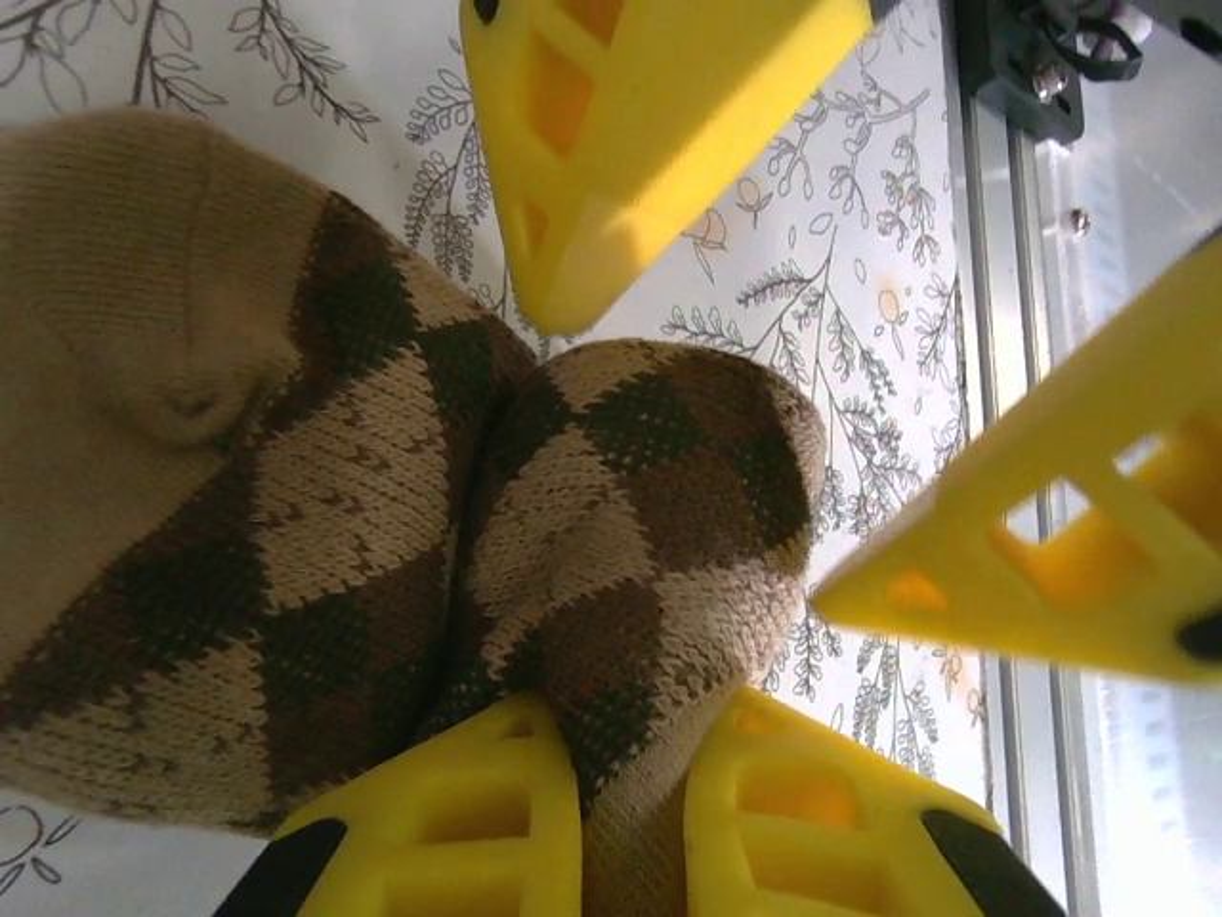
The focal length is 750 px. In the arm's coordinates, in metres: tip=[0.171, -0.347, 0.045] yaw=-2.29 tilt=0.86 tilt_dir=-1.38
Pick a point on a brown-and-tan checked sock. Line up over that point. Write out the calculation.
Brown-and-tan checked sock: at (312, 520)
Going straight down, the gripper lands at: (514, 704)
Gap right in the image ≈ -0.038 m
Gap up in the image ≈ 0.025 m
Image right, in the arm's axes = (cos(yaw), sin(yaw)) = (cos(-2.29), sin(-2.29)) = (-0.659, -0.752)
Image up, in the arm's axes = (-sin(yaw), cos(yaw)) = (0.752, -0.659)
Move = gap right · image right + gap up · image up = -0.038 · (-0.659, -0.752) + 0.025 · (0.752, -0.659) = (0.044, 0.012) m
Goal = tip + move = (0.171, -0.347) + (0.044, 0.012) = (0.215, -0.335) m
Length of the move = √(0.044² + 0.012²) = 0.046 m
Lined up already (within 0.02 m)? 0.046 ≥ 0.02, so no
